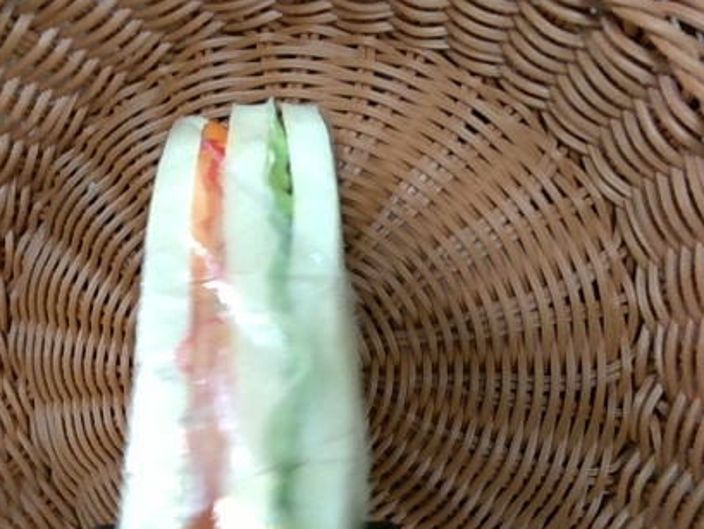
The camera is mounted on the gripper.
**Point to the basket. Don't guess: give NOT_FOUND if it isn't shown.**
(560,314)

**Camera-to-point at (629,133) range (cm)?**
18.5 centimetres

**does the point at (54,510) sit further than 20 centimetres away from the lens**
yes

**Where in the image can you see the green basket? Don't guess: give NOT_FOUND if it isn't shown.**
NOT_FOUND

